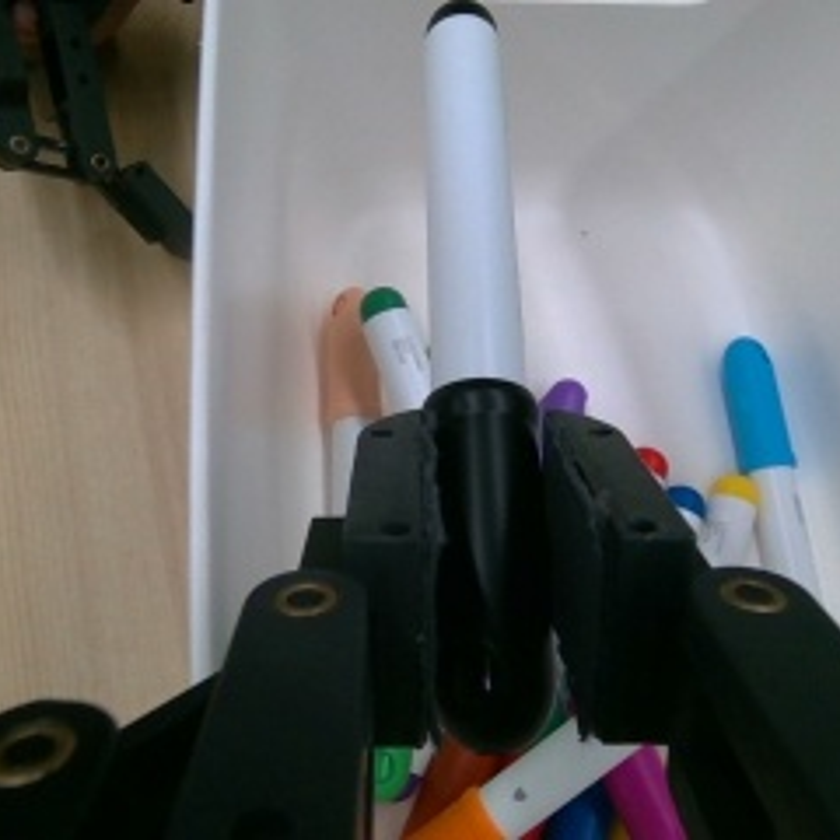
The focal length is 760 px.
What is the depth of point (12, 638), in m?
0.22
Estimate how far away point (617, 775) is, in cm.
19.7
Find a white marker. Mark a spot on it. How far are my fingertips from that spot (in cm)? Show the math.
Where the fingertips would meet: at (482, 464), depth ≈ 11.2 cm
White marker: at (477, 344), depth ≈ 10.3 cm
Ahead = object depth - fingertip depth = 10.3 - 11.2 = -0.9 cm
Right of the fingertips ≈ -0.1 cm
Down from the fingertips ≈ -1.7 cm
Straight-line distance = sqrt(ahead^2 + right^2 + down^2) = sqrt((-0.9)^2 + (-0.1)^2 + (-1.7)^2) = 1.9 cm
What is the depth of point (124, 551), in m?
0.23
